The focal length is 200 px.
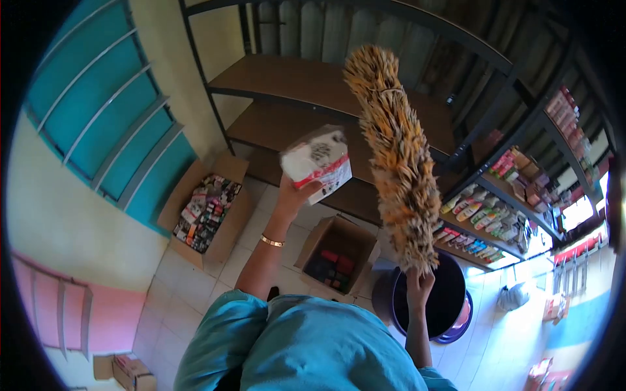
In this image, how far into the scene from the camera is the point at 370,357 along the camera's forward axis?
189 millimetres

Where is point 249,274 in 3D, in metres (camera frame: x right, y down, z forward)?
(-0.123, 0.137, 0.353)

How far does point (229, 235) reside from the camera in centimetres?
120.0

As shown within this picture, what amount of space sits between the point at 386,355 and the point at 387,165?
0.922 feet

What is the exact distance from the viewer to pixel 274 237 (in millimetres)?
369

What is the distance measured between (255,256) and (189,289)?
3.853 ft

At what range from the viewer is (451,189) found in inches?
30.30

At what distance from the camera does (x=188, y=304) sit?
1036 mm

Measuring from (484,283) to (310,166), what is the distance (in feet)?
6.352

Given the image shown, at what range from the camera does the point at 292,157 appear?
0.319 metres

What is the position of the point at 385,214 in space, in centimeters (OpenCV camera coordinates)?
(12.3, 2.2, 33.5)

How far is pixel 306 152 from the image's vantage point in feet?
1.054

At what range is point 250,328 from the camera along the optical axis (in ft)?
0.793

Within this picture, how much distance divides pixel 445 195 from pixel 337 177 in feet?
2.403

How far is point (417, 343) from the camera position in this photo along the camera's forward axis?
0.303m

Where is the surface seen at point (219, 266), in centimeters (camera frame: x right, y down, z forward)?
(-64.1, 43.7, 120.1)

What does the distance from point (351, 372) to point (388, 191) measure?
0.262 metres
